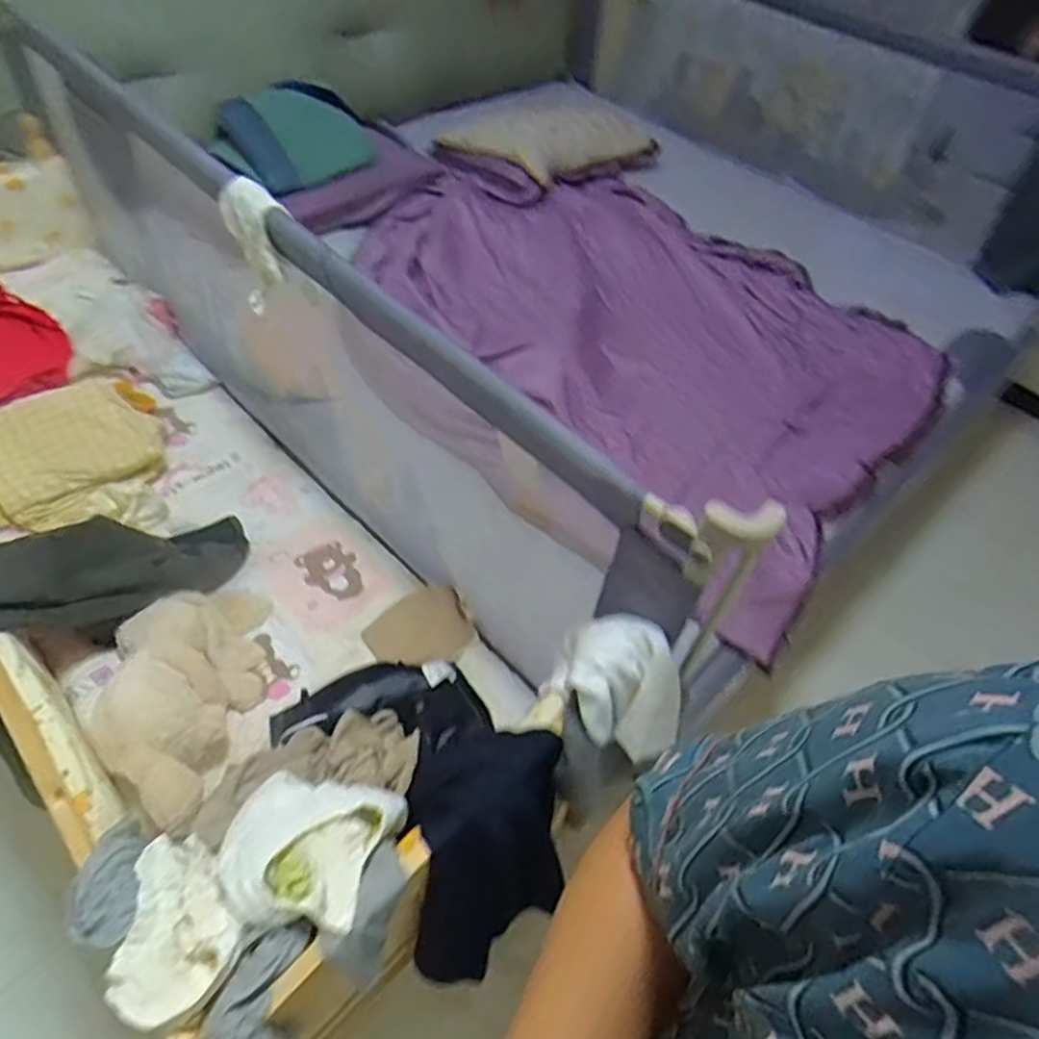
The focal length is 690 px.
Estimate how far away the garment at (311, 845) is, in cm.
74.3
